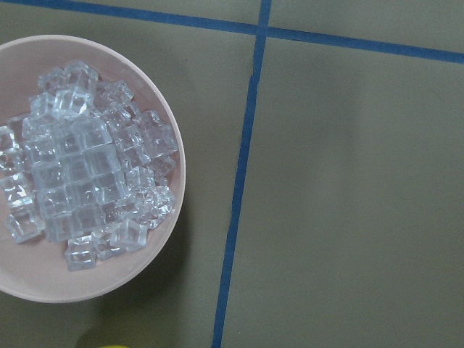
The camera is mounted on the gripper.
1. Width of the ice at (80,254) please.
26 mm
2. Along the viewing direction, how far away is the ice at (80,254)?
301 mm
